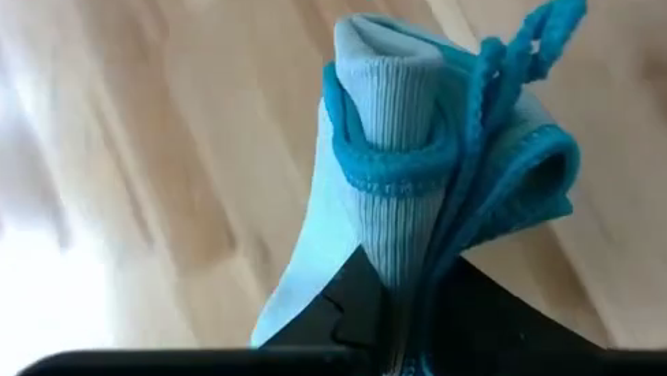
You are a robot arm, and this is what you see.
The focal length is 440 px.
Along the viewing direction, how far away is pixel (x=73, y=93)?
9.6 in
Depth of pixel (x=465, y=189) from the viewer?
3.2 in
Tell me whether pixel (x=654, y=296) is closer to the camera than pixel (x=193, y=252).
yes
